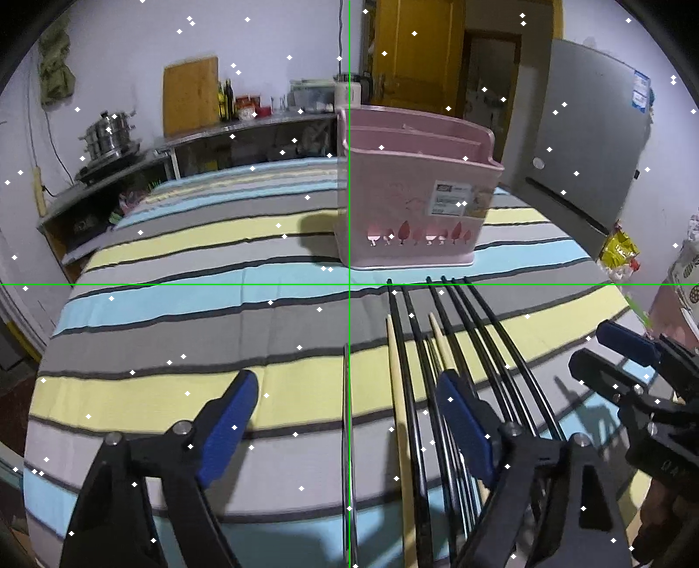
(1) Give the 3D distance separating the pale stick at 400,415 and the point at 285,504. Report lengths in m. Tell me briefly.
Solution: Estimated: 0.088 m.
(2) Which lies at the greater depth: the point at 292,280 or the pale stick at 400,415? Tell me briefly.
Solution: The point at 292,280 is farther.
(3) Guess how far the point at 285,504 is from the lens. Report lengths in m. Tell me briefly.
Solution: Roughly 0.113 m from the viewpoint.
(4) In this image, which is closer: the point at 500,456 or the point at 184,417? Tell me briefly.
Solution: The closer one is the point at 500,456.
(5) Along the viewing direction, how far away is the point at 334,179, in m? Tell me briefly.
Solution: About 0.414 m.
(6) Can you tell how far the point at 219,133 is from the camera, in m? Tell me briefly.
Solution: The depth is 0.899 m.
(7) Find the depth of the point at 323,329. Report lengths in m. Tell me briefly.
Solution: 0.200 m or so.
